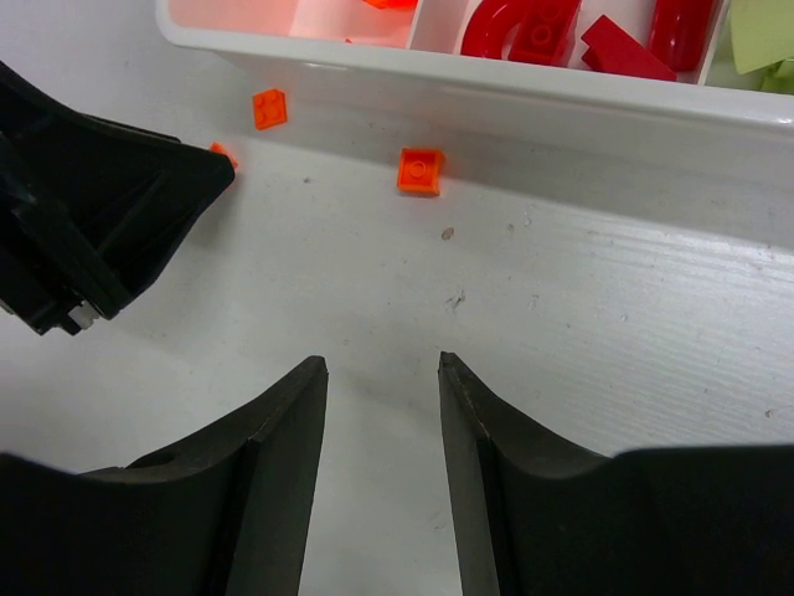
Question: Are my fingertips within 4cm of the orange lego at (419, 164)?
Answer: no

Question: For the next grasp on the red lego at (544, 34), shift left or shift right? Answer in a sentence.
Answer: Aligning the TCP with the red lego at (544, 34) requires a shift to the right.

Question: What's the along-axis gap between the gripper tips and the red lego at (544, 34)? A rough figure will do. Answer in a sentence.
Answer: The red lego at (544, 34) lies ahead of the gripper tips, along the gripper axis, by 9cm.

